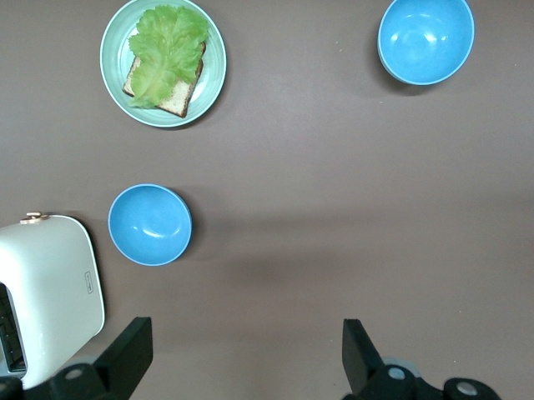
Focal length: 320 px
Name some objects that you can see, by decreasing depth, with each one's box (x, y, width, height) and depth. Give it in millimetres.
1. blue bowl: [108, 183, 84, 84], 555 mm
2. bread slice: [123, 42, 82, 76], 515 mm
3. light green plate: [100, 0, 127, 128], 512 mm
4. blue bowl: [378, 0, 97, 85], 493 mm
5. green lettuce leaf: [128, 5, 81, 103], 488 mm
6. white toaster: [0, 212, 104, 176], 456 mm

